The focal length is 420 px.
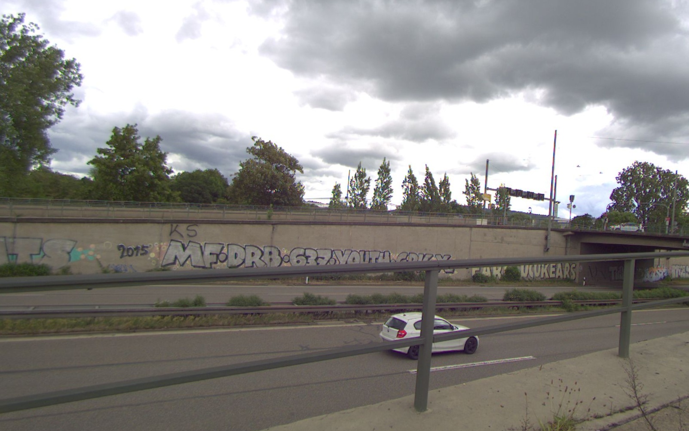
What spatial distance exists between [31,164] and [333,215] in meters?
28.4

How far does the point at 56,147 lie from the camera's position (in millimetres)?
44484

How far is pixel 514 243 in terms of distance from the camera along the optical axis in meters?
48.6

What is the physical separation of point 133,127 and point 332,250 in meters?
20.8

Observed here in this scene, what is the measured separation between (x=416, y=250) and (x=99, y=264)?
86.4 feet

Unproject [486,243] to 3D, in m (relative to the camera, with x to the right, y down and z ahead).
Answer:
(15.92, 2.98, 46.34)

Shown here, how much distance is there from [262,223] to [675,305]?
3465 centimetres

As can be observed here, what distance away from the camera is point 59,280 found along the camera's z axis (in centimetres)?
2643

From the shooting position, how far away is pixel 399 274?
39.8 meters

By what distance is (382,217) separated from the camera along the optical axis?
47.4 meters

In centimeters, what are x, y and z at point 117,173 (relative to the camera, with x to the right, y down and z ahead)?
(-2011, -360, 3920)

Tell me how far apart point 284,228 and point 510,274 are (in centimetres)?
2733

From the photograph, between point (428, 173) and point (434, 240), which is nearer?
point (434, 240)

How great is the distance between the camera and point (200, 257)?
32.3m

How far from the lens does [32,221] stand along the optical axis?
27.9 metres

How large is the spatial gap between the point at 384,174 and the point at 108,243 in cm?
3094

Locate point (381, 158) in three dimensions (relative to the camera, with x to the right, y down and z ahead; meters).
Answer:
(4.77, -6.89, 52.68)

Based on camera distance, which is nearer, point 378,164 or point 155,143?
point 155,143

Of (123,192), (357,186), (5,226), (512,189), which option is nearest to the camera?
(5,226)

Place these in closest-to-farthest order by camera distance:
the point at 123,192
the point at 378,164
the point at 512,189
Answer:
1. the point at 123,192
2. the point at 378,164
3. the point at 512,189

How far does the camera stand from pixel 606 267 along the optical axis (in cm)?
5791

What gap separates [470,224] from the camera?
1778 inches

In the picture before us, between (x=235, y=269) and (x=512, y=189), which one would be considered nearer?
(x=235, y=269)
